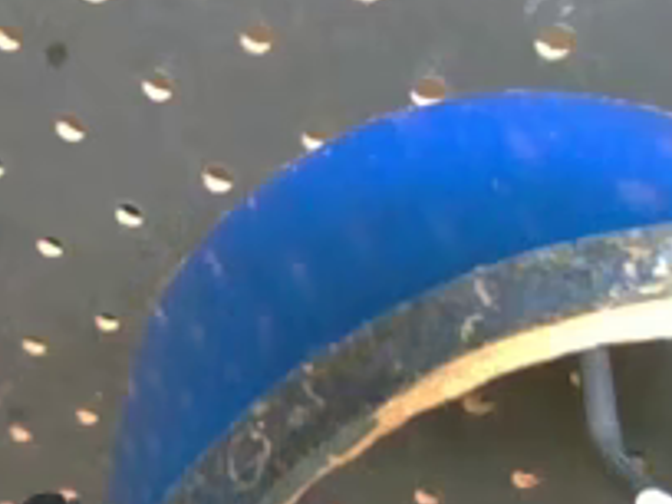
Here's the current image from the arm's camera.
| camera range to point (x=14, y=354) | 21.2 centimetres |
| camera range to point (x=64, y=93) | 17.5 centimetres |
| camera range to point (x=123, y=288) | 19.6 centimetres |
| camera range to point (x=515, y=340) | 7.6 centimetres |
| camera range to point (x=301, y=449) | 7.8 centimetres |
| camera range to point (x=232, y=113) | 17.2 centimetres |
